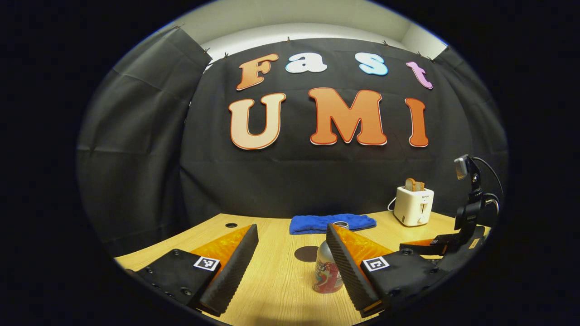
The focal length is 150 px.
**I need the actual distance from the spot at pixel (360, 224) to the spot at pixel (313, 248), not the on-screen one. Use m. No need to be exact.**
0.22 m.

**What is the Euclidean distance between the spot at pixel (249, 146) and the spot at pixel (227, 118) in m? No need to be exact.**
0.23 m.

**nearer the camera? the spot at pixel (371, 224) or the spot at pixel (313, 248)**
The spot at pixel (313, 248).

**What distance separates the spot at pixel (323, 174) from the spot at pixel (371, 224) in m? No need to be exact.**
0.32 m.

**What depth does the camera see the spot at pixel (323, 174) at in m? No need to be exact.**
0.61 m.

**Okay, the spot at pixel (360, 224) versus the spot at pixel (231, 247): which one's closer to the camera?**
The spot at pixel (231, 247).

**Say the depth of the spot at pixel (249, 146). Use m. No need to be exact.**
0.64 m.

